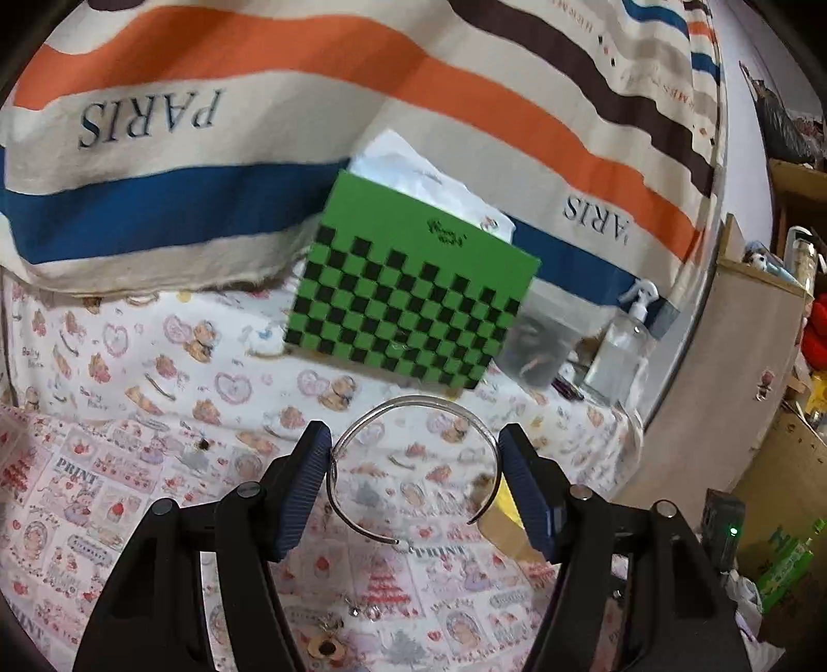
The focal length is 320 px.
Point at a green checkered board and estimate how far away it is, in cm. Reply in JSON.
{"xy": [377, 300], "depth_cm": 22.6}
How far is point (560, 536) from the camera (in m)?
0.062
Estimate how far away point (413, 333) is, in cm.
24.4
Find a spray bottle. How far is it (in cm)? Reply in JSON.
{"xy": [627, 344], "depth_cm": 41.4}
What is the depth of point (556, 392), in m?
0.389
